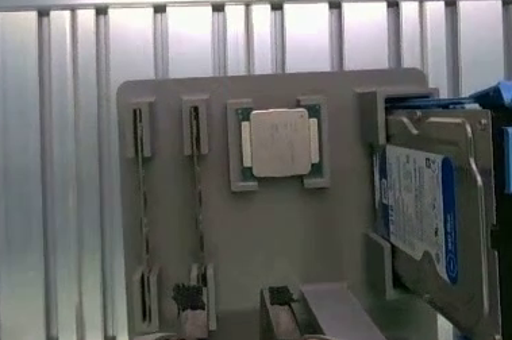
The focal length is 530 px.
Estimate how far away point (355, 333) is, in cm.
27.3
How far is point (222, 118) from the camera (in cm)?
35.3
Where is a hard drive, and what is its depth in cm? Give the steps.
Position in the image: (466, 236)
Endpoints: (457, 108), (467, 337)
Apparent size = √((467 − 457)² + (337 − 108)²) = 229 px
Actual size ≈ 10.1 cm
Distance from the camera = focal length × actual size / apparent size = 530 × 10.1 / 229 = 23.4 cm
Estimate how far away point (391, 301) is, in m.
0.354
